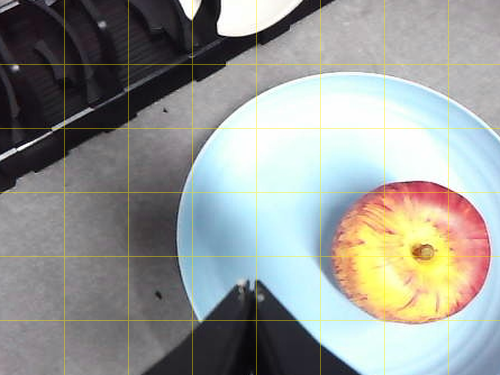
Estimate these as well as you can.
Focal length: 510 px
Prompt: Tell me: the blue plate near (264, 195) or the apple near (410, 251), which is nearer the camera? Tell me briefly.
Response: Pretty sure it's the apple.

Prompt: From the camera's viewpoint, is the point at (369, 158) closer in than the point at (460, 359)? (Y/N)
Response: N

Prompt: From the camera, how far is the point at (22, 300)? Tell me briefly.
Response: Close to 28.7 centimetres.

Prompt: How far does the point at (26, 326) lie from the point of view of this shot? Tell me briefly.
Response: Estimated at 28.1 centimetres.

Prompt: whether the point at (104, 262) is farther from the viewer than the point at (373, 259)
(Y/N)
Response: Y

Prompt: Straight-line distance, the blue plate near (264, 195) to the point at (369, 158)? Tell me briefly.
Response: 7.1 centimetres or so.

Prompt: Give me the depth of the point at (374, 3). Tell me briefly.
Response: Roughly 37.2 centimetres.

